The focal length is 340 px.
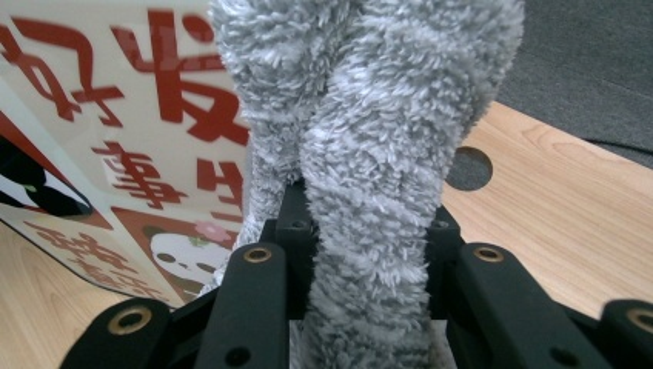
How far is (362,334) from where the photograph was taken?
2.99 inches

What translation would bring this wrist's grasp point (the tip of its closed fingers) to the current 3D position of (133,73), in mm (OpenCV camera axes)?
(-76, -45, 4)

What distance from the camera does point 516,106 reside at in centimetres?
104.5

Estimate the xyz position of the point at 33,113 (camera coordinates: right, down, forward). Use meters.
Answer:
(-0.132, -0.032, 0.150)

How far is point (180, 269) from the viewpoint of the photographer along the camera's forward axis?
0.825 feet

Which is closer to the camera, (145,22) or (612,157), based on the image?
(145,22)

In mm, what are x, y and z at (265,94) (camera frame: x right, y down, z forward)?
(-14, -22, 81)

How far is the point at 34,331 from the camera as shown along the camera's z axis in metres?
0.375

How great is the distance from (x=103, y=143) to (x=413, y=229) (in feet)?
0.486

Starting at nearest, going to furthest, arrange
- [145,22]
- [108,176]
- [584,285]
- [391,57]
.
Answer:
[391,57], [145,22], [108,176], [584,285]

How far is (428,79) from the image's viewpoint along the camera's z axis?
0.072 metres

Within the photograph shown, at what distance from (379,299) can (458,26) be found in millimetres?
61

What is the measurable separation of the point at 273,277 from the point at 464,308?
0.040m

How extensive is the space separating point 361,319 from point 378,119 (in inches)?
1.78

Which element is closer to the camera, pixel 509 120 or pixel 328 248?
pixel 328 248

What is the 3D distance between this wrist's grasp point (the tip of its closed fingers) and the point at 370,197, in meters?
0.037

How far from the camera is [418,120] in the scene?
0.240 ft

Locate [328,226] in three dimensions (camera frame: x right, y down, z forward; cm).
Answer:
(0.1, 1.0, 7.9)

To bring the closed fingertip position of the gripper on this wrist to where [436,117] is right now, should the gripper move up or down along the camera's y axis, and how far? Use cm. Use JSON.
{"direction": "up", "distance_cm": 2.1}

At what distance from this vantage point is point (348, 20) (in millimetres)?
75

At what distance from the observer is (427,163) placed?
0.251 feet

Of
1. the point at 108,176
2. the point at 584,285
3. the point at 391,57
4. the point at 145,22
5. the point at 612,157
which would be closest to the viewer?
the point at 391,57

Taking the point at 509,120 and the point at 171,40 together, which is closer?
the point at 171,40

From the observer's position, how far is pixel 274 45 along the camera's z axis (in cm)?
7.5

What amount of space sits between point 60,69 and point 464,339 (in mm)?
158

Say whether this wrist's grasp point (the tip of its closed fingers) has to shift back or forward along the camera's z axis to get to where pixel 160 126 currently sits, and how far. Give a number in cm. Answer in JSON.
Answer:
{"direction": "forward", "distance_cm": 2.1}

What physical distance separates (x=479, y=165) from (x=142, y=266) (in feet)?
1.066
